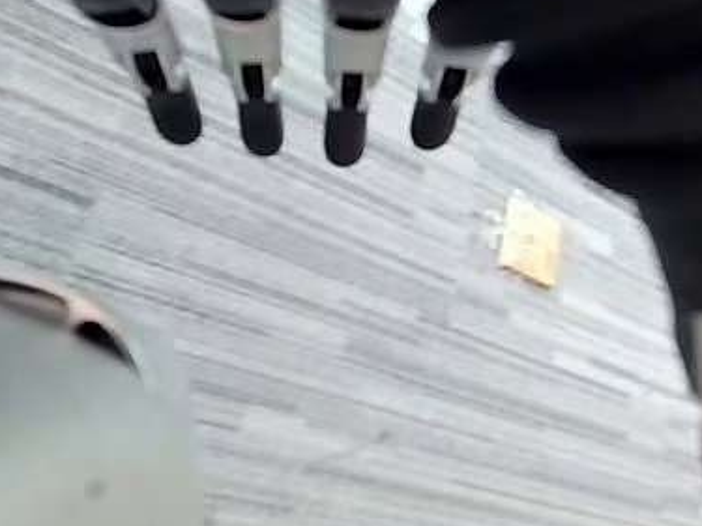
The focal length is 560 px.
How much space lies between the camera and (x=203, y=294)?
61.8cm

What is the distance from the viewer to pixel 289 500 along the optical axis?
623mm

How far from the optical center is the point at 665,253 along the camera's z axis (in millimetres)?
168

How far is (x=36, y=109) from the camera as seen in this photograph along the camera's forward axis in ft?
1.87

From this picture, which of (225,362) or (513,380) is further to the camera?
(513,380)

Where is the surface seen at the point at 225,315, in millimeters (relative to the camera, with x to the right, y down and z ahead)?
(-142, 59, 625)

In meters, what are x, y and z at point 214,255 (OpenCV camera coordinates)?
(-0.156, -0.008, 0.632)

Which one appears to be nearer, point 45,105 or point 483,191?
point 45,105

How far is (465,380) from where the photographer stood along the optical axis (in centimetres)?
77.1

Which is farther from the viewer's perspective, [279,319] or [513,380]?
[513,380]

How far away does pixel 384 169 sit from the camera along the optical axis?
767 mm

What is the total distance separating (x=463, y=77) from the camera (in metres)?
0.14

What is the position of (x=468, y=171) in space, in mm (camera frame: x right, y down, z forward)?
(173, -136, 839)

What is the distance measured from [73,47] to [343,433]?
1.725ft

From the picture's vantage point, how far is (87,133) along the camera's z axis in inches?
23.20

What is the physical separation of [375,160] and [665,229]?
621 mm

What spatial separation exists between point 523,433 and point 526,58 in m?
0.77

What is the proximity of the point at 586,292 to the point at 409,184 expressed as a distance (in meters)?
0.36

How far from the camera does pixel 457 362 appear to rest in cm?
76.9

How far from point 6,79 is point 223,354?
1.173ft

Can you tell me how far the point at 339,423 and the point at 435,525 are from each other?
0.610ft
